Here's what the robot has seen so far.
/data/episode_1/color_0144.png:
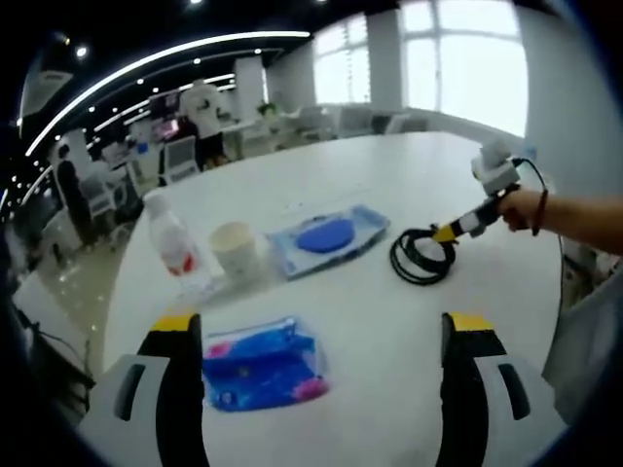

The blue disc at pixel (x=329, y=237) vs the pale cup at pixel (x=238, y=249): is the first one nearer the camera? Nope.
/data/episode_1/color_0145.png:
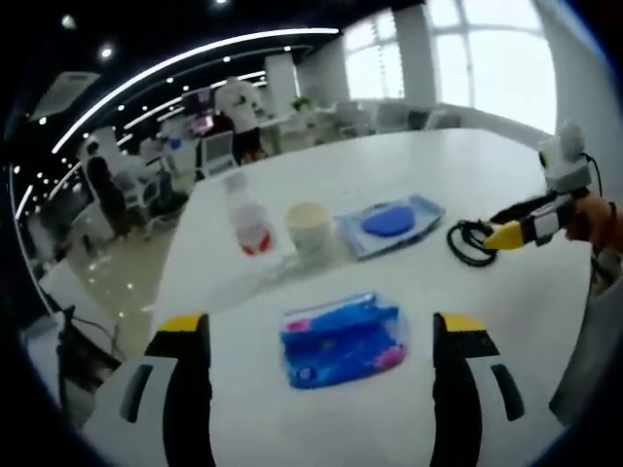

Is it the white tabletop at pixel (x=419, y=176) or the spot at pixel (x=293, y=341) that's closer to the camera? The spot at pixel (x=293, y=341).
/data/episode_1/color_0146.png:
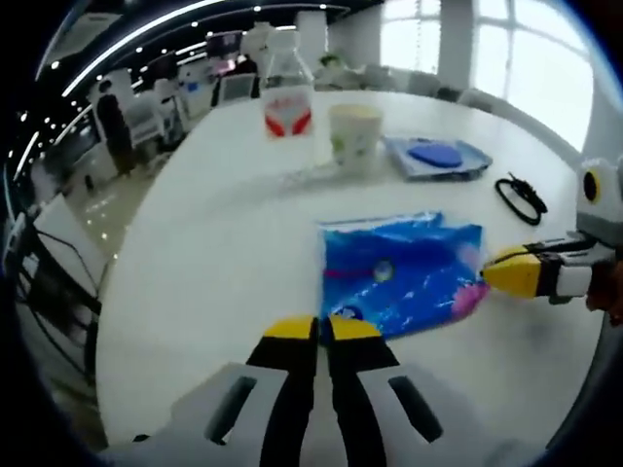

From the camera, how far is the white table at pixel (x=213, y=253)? Approx. 172 mm.
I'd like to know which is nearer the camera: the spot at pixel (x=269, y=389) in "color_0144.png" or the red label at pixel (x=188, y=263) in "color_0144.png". The spot at pixel (x=269, y=389) in "color_0144.png".
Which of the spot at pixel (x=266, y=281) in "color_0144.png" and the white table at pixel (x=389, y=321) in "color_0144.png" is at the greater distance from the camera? The spot at pixel (x=266, y=281) in "color_0144.png".
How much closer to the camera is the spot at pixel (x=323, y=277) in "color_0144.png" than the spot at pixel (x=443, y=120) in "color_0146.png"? 219 mm.
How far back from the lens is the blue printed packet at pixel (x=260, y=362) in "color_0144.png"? Approx. 172 mm.
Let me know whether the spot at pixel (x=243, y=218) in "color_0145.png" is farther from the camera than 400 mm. Nope.
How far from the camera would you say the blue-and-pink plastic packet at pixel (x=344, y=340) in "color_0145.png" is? Approx. 197 mm.
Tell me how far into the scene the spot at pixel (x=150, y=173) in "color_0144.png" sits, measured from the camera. Approx. 3302 mm.
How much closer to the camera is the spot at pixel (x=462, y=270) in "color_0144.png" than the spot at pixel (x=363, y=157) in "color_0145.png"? 474 mm.
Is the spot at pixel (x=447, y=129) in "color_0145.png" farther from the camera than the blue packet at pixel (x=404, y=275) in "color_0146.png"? Yep.
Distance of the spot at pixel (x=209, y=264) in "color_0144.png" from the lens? Approx. 339 mm.
